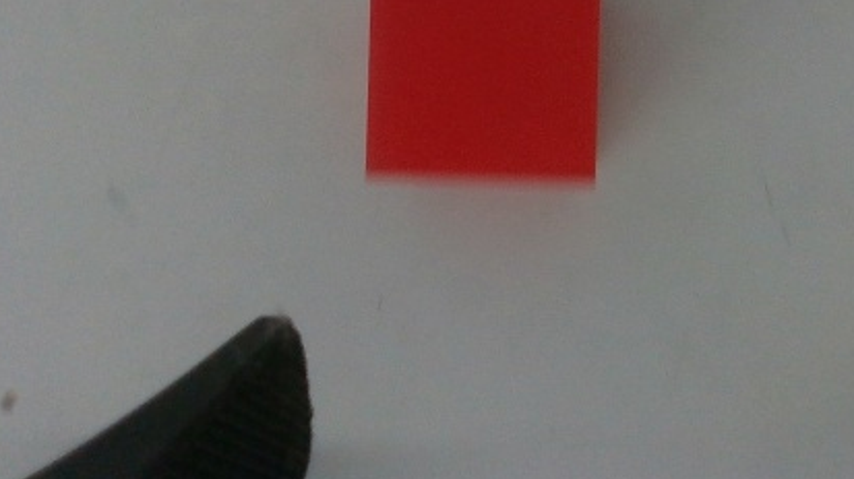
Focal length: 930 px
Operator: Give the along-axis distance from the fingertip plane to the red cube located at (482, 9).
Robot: 9.8 centimetres.
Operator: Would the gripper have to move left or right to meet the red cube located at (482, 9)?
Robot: Left.
